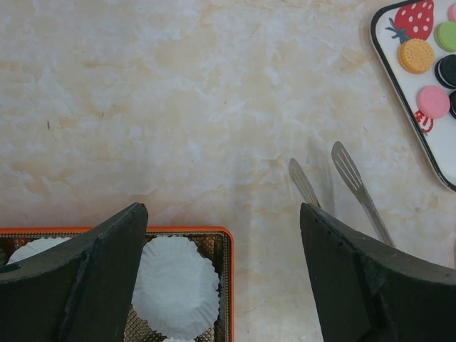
**Question:** To avoid the pink cookie at (432, 97), does the gripper go right or left?
**Answer:** left

**Question:** As seen in the frame, should the orange cookie at (415, 53) be carried up or down to reach the tray at (444, 135)?
**Answer:** down

**Question:** Quick one: left or right to back the gripper off from the orange cookie at (415, 53)?
**Answer:** left

**Question:** What camera-frame translation would place the tray at (444, 135) exactly where the pink cookie at (432, 97) is (left/right, up/down, forward/back)? Answer in cm. Positive means right and down and forward.
**Answer:** [-1.6, -4.9, +0.1]

**Question:** Assess: does a 20 centimetres forward motion of the gripper take the fingertips past the orange cookie at (415, 53)?
**Answer:** no

